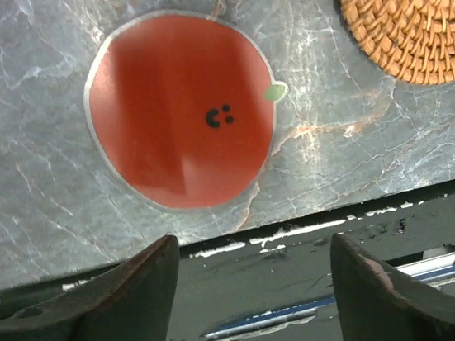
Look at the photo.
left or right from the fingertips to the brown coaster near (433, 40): right
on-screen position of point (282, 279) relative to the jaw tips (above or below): below
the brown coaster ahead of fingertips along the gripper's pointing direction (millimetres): 64
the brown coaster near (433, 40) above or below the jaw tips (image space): above
